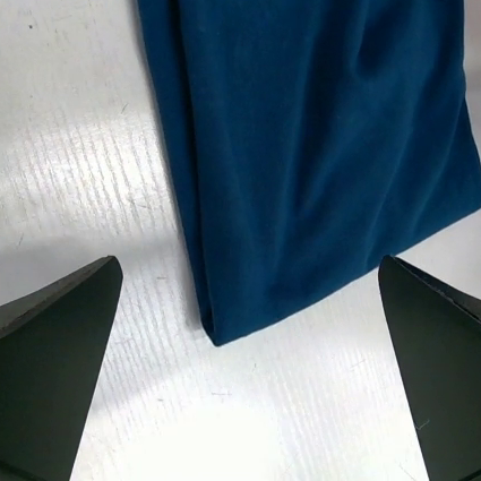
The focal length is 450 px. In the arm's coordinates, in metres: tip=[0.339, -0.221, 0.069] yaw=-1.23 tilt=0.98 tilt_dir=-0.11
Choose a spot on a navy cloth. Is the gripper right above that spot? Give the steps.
Navy cloth: at (303, 56)
Spot straight below the gripper: (165, 245)
Offset right in the picture ≈ 0.063 m
Offset up in the picture ≈ 0.088 m
Picture right, in the arm's axes = (cos(yaw), sin(yaw)) = (cos(-1.23), sin(-1.23)) = (0.334, -0.942)
Picture up, in the arm's axes = (-sin(yaw), cos(yaw)) = (0.942, 0.334)
Move = offset right × picture right + offset up × picture up = 0.063 × (0.334, -0.942) + 0.088 × (0.942, 0.334) = (0.104, -0.030) m
New position = tip + move = (0.339, -0.221) + (0.104, -0.030) = (0.443, -0.251) m
Length of the move = √(0.104² + (-0.030)²) = 0.108 m
Lined up (within 0.02 m)? 0.108 ≥ 0.02, so no
